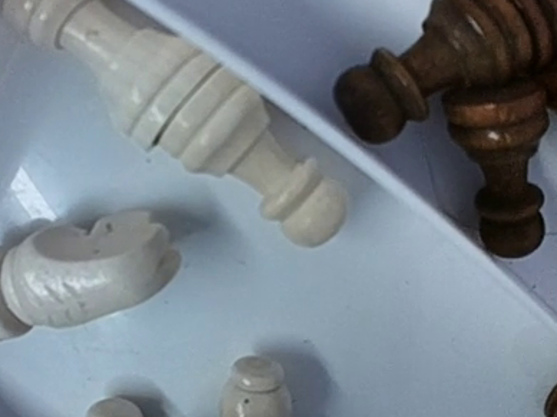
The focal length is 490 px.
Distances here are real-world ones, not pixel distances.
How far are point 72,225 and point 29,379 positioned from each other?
0.038m

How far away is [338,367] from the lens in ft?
0.285

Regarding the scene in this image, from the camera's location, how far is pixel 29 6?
5.8 centimetres

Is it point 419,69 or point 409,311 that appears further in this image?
point 409,311

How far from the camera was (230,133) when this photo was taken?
62 millimetres

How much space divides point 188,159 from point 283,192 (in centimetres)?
1.4

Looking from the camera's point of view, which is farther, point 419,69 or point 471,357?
point 471,357

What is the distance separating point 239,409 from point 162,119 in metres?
0.049

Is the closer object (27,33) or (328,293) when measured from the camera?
(27,33)

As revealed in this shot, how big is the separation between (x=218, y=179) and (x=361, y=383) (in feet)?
0.152

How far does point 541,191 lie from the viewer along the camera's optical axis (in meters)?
0.070

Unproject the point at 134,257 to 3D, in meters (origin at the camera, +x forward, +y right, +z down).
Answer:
(0.066, -0.020, 0.007)

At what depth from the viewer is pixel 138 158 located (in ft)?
0.250

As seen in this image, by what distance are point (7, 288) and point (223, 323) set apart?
0.037 metres

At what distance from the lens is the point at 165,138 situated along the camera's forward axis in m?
0.063

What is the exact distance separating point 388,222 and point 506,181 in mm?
20

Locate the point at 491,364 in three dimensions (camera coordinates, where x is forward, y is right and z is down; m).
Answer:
(0.087, 0.042, 0.030)

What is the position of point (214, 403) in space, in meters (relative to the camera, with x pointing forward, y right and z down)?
(0.089, -0.012, 0.038)

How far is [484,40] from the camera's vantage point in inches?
2.28

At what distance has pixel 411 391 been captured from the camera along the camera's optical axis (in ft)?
0.290

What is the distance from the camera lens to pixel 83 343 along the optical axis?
0.282 ft
